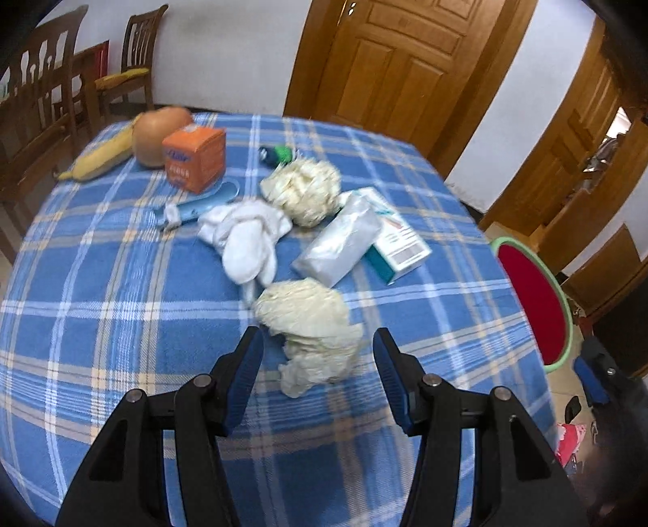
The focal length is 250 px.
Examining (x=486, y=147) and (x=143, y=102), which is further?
(x=143, y=102)

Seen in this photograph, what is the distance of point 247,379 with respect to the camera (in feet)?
0.290

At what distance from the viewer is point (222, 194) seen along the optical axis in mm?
185

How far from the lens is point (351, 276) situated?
0.190 metres

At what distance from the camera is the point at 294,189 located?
0.176 meters

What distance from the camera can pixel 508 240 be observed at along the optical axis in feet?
1.113

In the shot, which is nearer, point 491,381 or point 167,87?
point 491,381

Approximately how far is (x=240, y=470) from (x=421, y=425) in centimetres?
9.9

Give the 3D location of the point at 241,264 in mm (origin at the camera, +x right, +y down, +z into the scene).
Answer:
(-42, -2, 126)

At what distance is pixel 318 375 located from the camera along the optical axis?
12.0 cm

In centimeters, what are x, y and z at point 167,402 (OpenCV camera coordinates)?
(-5.3, 4.6, 6.4)

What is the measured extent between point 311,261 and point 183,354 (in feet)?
0.315

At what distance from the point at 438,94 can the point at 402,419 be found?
1.530 metres

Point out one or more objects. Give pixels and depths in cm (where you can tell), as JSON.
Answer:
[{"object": "crumpled cream paper wad", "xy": [312, 333], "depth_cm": 11.8}, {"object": "silver packet", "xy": [338, 243], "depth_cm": 15.7}, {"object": "white cloth", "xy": [247, 239], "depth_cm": 13.4}, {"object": "yellow corn cob", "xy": [101, 156]}, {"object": "orange box", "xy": [197, 158], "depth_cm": 17.1}, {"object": "blue plaid tablecloth", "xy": [101, 308]}]

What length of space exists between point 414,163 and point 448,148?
38.73 inches

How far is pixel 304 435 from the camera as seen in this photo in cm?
11.5

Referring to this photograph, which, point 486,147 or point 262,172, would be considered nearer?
point 262,172

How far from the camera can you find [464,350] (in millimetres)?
174
